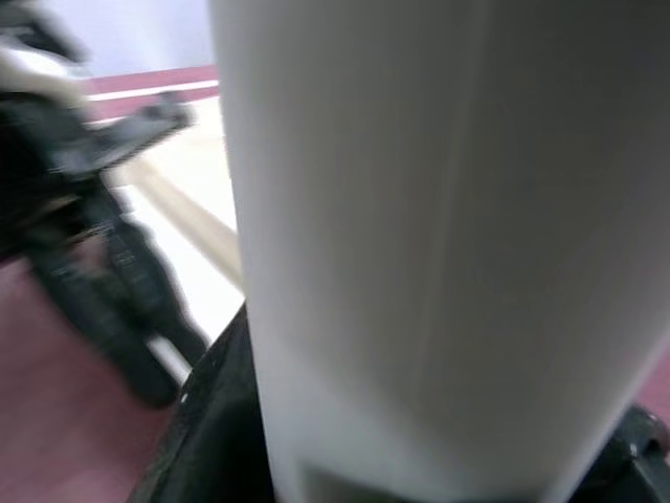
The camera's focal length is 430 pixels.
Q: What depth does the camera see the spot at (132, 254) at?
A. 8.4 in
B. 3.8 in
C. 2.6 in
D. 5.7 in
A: D
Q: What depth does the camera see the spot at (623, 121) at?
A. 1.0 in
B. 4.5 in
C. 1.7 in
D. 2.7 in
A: C
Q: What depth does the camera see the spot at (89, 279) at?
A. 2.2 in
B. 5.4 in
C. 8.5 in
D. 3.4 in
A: B
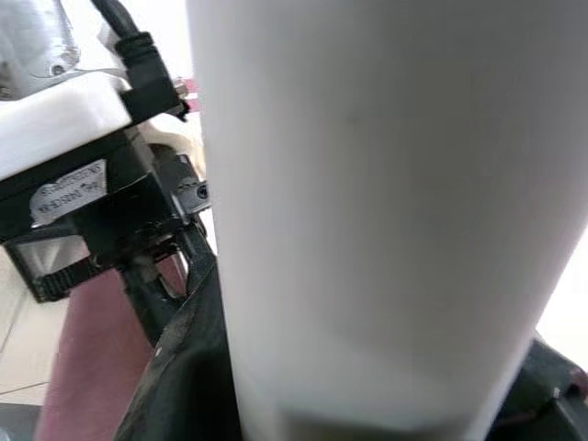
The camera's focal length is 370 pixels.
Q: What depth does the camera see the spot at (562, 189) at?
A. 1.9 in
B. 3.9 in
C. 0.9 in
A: A
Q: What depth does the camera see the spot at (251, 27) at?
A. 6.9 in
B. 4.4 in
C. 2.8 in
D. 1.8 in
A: D
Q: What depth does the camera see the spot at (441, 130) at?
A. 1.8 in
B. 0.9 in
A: A
